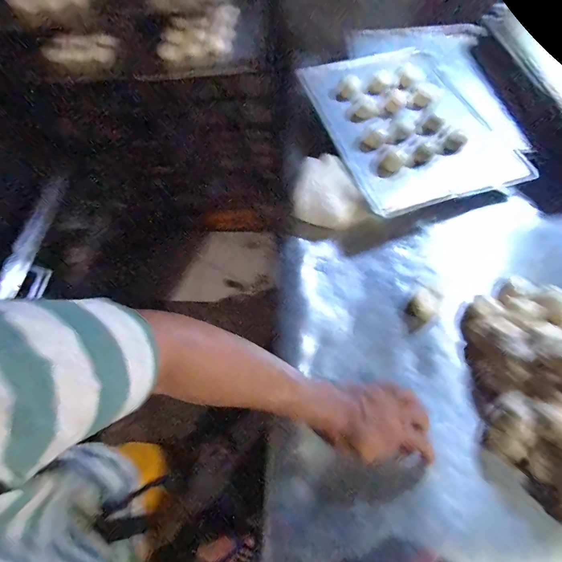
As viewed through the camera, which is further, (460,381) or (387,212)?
(387,212)

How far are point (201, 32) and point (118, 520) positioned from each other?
1073 millimetres

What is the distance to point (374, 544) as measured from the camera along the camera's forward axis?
0.38m

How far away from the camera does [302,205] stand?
582 mm

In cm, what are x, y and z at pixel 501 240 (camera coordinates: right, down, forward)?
(41.0, -7.6, 58.0)

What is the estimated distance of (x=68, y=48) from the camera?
834 millimetres

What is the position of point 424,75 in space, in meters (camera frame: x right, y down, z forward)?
(0.322, -0.461, 0.699)

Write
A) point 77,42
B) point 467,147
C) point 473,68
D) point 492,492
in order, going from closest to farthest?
point 492,492, point 467,147, point 473,68, point 77,42

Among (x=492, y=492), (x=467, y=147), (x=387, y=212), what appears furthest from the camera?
(x=467, y=147)

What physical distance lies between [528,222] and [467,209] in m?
0.12

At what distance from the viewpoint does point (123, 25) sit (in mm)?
849

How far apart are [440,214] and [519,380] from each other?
30.8 cm

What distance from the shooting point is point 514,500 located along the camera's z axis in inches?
15.56

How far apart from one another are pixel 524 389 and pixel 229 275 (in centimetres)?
48.4

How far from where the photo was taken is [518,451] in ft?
1.31

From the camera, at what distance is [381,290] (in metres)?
0.56

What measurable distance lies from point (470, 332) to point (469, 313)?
0.106 ft

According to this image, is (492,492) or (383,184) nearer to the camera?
(492,492)

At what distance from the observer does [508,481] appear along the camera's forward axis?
401 mm

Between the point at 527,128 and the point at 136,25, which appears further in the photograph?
the point at 136,25

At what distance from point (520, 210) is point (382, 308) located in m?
0.34

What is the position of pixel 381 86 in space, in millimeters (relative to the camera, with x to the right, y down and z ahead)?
(221, -429, 686)

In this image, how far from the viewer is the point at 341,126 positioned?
0.66m
